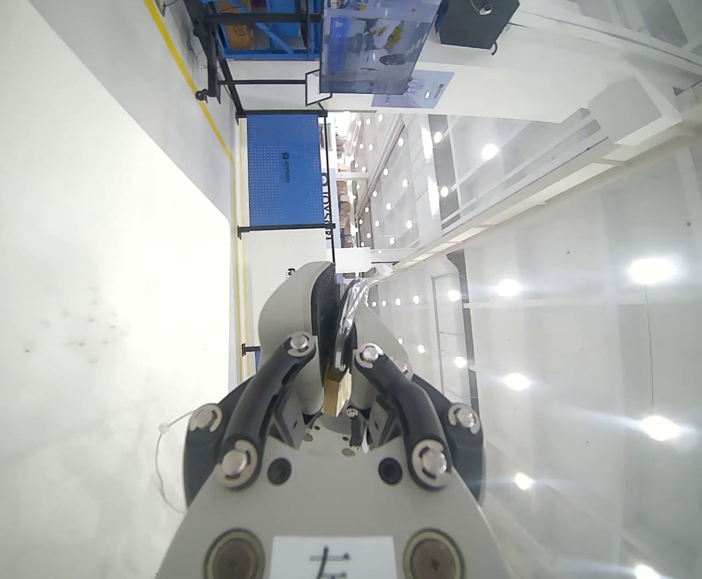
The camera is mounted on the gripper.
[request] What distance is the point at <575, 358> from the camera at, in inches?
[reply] 191.6in
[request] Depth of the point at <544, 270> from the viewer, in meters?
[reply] 5.353m
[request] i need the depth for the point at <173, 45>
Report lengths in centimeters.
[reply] 151.2cm
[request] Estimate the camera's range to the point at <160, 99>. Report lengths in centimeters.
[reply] 141.6cm
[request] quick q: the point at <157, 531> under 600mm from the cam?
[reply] Yes
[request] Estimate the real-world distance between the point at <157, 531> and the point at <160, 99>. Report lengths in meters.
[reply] 1.950m
